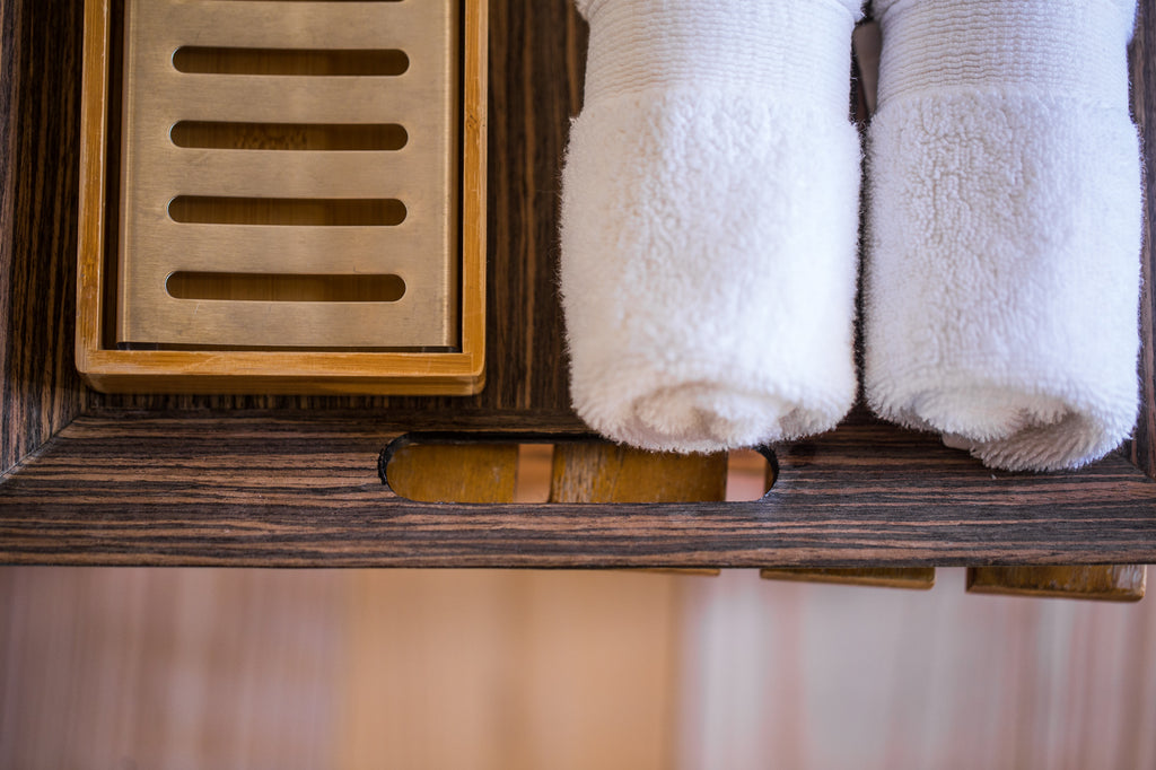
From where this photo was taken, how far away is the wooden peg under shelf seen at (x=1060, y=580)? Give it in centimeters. About 23.5 centimeters
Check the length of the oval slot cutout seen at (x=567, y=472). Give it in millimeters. About 110 millimeters
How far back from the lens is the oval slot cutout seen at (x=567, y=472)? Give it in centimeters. About 23.2 centimeters
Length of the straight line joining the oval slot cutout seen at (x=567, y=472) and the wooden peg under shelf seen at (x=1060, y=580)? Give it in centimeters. About 14.4 centimeters
